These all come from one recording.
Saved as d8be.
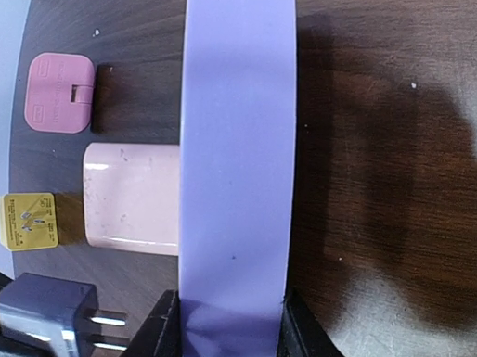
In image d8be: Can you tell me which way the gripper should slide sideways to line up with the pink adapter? Left.
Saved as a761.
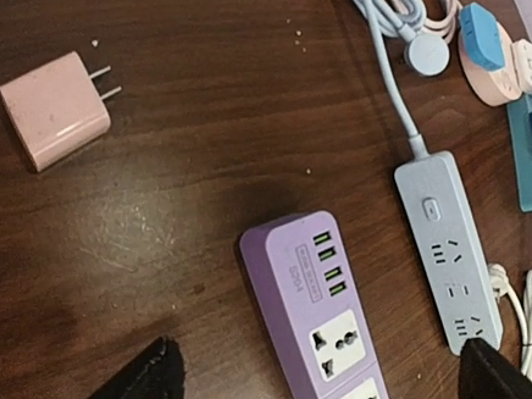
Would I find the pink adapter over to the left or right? Left.
